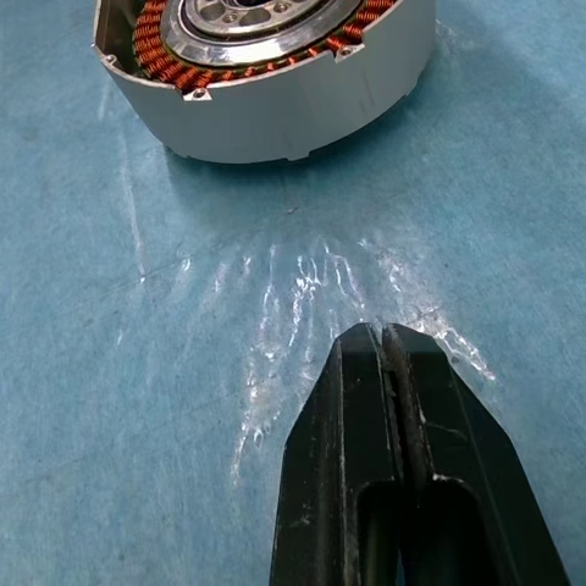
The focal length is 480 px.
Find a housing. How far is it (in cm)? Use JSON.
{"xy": [269, 86], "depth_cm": 10.5}
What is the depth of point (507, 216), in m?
0.111
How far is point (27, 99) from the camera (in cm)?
17.1
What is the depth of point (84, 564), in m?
0.095
